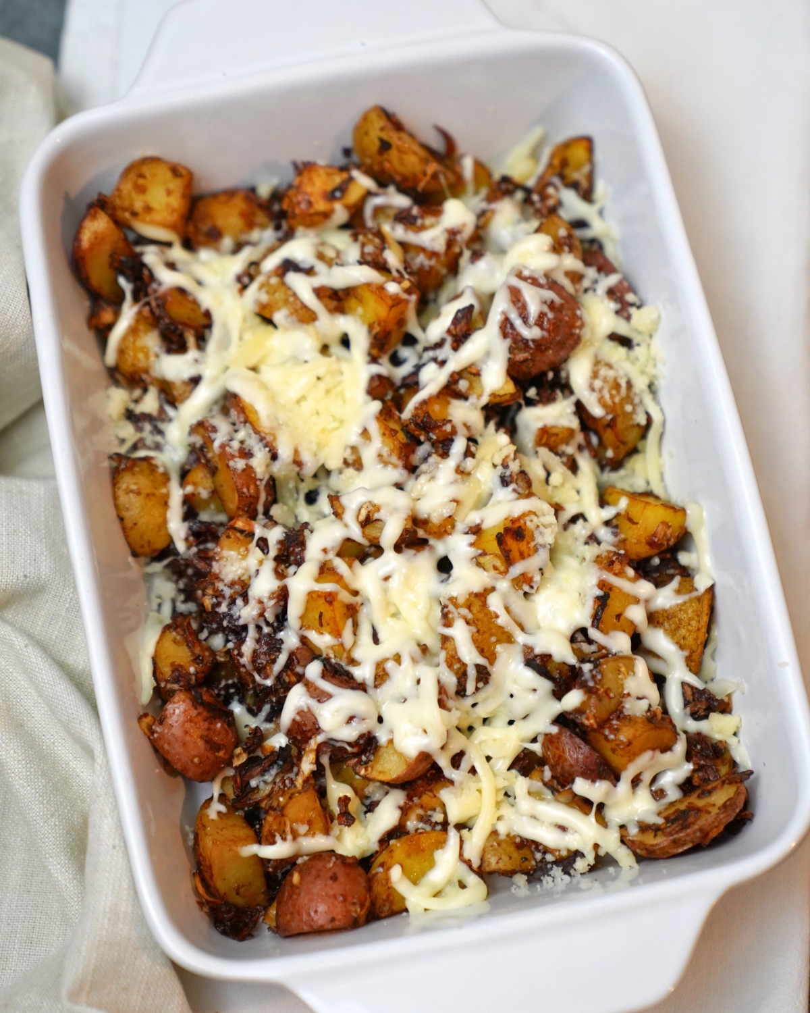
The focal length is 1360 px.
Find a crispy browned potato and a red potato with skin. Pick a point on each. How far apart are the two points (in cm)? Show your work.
Crispy browned potato: pixel (690, 820), depth ≈ 41.1 cm
Red potato with skin: pixel (548, 326), depth ≈ 43.7 cm
Offset across the image ≈ 15.8 cm
Depth offset = 43.7 - 41.1 = 2.6 cm
Total distance = √(offset across the image² + depth offset²) = √(15.8² + 2.6²) = 16.0 cm
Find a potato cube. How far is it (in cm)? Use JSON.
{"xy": [141, 502], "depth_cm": 44.4}
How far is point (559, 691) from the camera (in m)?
0.43
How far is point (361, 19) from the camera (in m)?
0.45
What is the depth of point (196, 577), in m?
0.45
